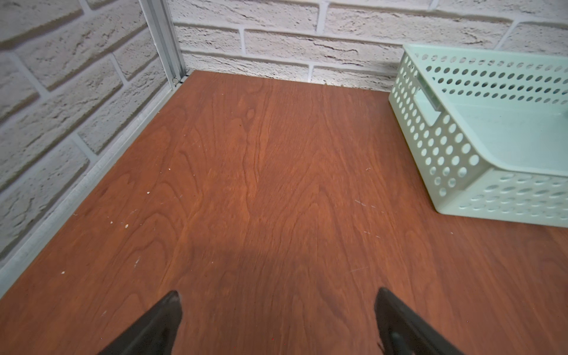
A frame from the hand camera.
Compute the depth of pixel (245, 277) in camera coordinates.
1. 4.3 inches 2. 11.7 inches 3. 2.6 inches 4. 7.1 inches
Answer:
4
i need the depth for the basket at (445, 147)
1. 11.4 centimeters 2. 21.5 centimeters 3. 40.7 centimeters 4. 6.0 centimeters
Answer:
2
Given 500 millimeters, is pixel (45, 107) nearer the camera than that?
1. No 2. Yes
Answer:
2
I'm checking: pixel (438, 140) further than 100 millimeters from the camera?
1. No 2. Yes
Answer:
2
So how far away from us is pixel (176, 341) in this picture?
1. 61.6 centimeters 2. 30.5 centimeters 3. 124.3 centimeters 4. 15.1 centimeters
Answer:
4
